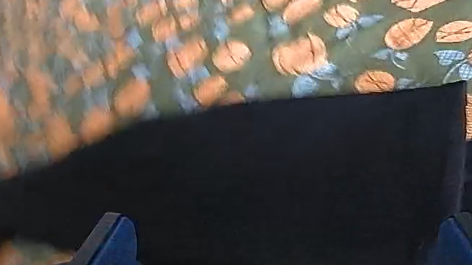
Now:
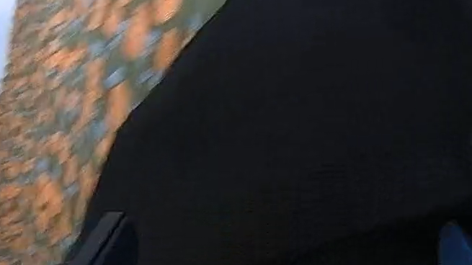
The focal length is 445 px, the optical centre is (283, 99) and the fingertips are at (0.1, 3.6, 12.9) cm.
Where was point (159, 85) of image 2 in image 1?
[191, 114]
